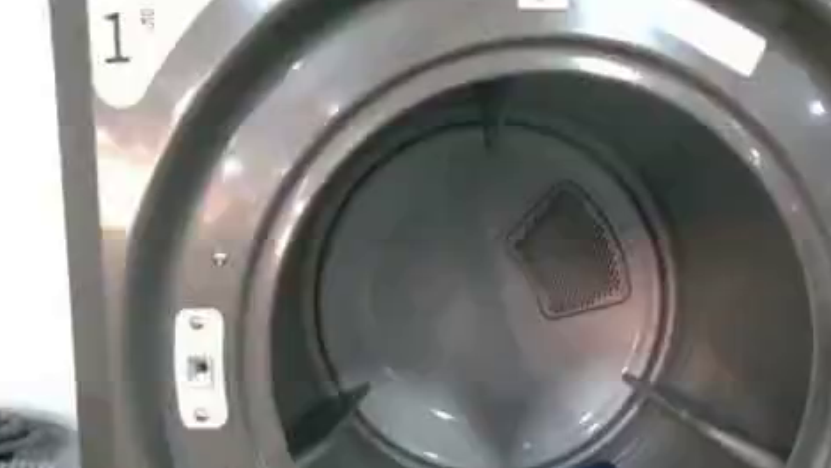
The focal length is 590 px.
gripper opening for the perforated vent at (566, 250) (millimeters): 24
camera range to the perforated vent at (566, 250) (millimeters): 151
